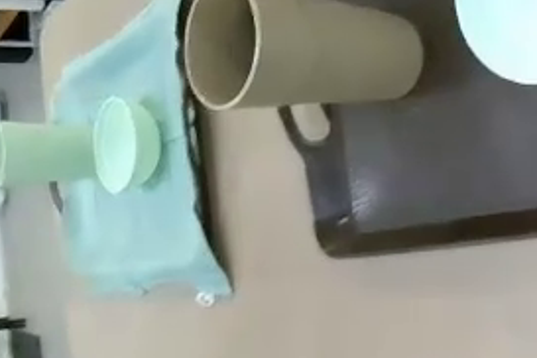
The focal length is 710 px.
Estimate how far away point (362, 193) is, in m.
0.575
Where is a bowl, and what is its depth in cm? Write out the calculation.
Location: (126, 132)
Opposite edges: (126, 101), (126, 189)
Size in the image = 189 - 101 = 88 px
Actual size: about 10.1 cm
Depth = focal length * actual size / size in the image = 710 * 10.1 / 88 = 81.5 cm
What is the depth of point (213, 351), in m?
0.785
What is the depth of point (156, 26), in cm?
81.2
